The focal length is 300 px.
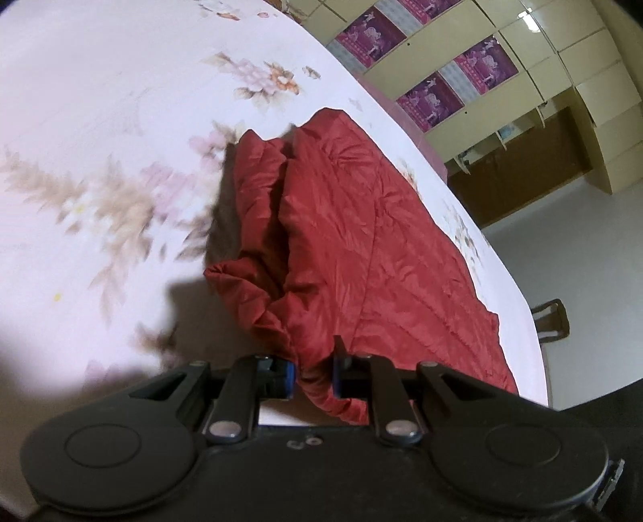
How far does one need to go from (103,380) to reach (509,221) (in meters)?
3.85

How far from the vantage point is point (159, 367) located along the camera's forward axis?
133 mm

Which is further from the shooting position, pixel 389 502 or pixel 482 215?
pixel 482 215

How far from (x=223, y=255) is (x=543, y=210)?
147.02 inches

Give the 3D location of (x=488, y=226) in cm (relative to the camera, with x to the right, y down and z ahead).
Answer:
(211.8, -56.7, 322.0)

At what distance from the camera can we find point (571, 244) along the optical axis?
7.007 feet

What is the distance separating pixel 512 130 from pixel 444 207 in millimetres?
2708

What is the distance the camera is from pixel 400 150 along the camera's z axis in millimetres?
563

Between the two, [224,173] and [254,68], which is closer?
[224,173]

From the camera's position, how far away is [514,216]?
2.96 meters

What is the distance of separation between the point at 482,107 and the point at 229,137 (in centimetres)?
259.1

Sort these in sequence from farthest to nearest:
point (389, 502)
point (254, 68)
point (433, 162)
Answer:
point (433, 162) → point (254, 68) → point (389, 502)

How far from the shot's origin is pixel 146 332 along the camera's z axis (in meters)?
0.13

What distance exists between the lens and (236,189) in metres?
0.20

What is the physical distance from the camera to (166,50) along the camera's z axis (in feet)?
0.72

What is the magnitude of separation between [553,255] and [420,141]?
186.9 cm

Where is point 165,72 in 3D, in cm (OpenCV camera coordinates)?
(-14.2, -18.8, 20.7)

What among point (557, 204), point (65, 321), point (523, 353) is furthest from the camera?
point (557, 204)

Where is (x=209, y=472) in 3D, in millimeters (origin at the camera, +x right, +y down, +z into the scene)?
(-22, 41, 48)

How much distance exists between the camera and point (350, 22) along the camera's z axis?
1.75 metres

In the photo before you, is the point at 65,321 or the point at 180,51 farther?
the point at 180,51

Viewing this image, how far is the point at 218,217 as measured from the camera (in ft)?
0.63

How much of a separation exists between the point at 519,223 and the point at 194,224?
146.97 inches
